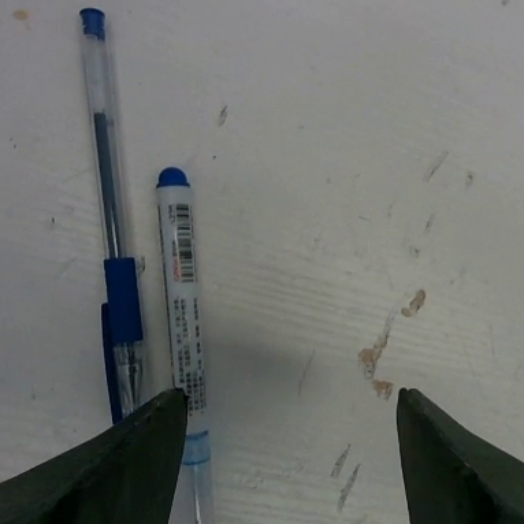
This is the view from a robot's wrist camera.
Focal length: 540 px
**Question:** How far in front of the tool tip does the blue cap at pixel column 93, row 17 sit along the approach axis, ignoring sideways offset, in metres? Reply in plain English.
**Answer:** The along-axis distance from the fingertips to the blue cap at pixel column 93, row 17 works out to 0.110 m.

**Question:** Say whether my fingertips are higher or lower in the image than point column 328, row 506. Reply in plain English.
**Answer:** In the image, the fingertips appear higher than point column 328, row 506.

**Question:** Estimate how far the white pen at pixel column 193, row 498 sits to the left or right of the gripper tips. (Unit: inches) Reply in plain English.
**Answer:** Centering the tool tip on the white pen at pixel column 193, row 498 calls for a sideways translation of 1.6 in left.

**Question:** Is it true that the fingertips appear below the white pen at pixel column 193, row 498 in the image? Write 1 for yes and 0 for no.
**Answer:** 0.

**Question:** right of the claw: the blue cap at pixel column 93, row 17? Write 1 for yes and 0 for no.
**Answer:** 0

